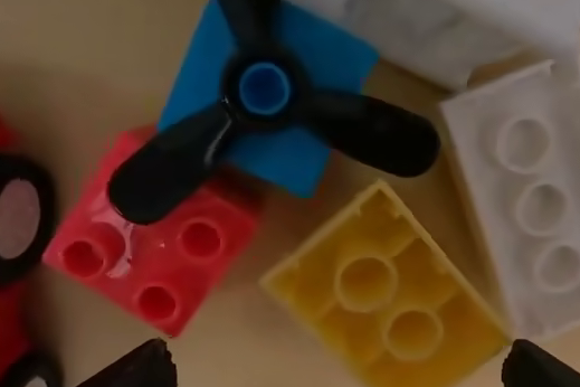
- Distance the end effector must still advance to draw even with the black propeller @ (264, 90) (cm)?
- 1.1 cm.
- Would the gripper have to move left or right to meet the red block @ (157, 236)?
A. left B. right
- A.
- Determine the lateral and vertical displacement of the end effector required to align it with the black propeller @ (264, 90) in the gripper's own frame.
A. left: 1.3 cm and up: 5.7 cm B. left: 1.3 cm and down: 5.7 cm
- A.
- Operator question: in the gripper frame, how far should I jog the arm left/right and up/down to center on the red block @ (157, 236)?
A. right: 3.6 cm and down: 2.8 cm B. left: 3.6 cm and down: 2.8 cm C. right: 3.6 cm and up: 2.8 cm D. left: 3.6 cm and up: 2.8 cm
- D.
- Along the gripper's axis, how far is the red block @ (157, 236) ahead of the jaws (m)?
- 0.007 m.
